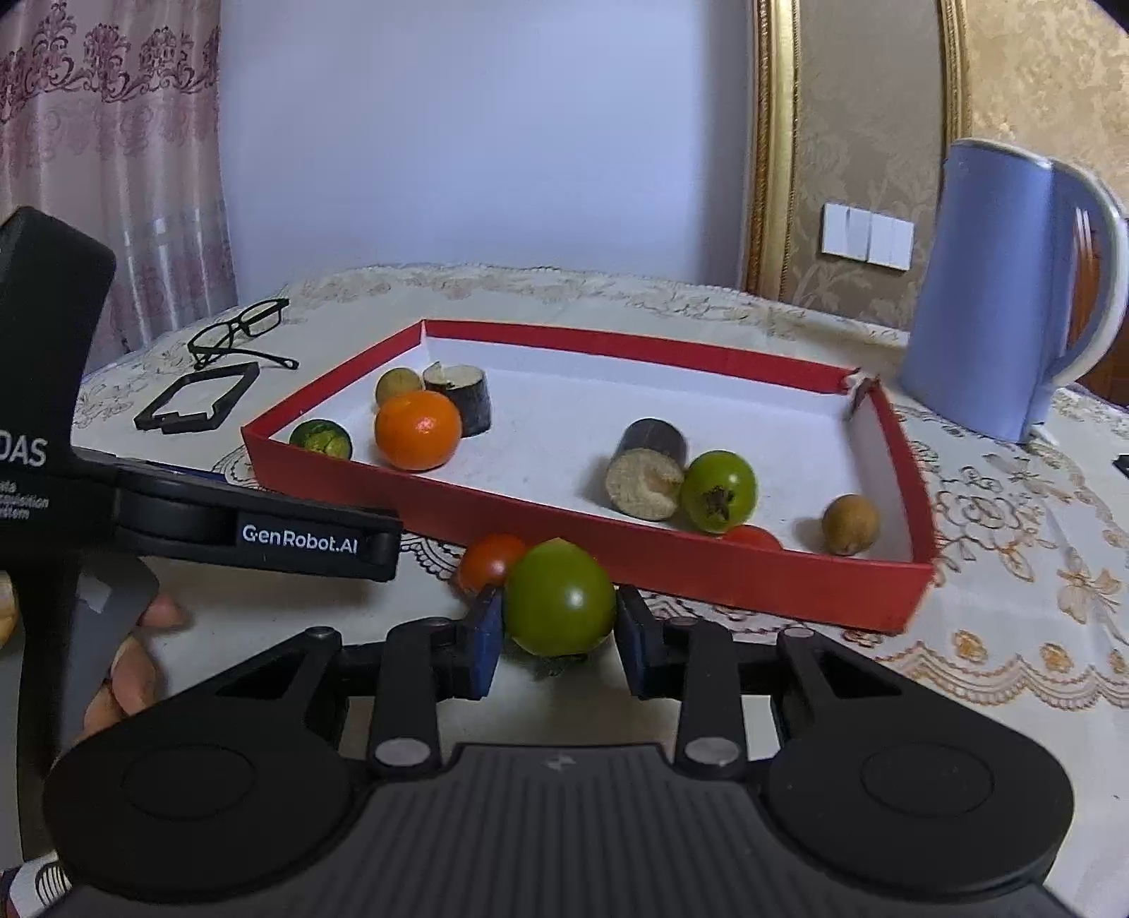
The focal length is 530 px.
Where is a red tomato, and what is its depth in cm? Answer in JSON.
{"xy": [491, 562], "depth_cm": 17.2}
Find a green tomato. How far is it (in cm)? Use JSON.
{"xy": [562, 597], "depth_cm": 12.4}
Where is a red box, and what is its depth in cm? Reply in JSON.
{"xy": [636, 558], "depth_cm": 17.7}
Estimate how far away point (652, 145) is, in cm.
80.0
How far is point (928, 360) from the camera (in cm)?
33.5
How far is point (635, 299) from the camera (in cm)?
54.1
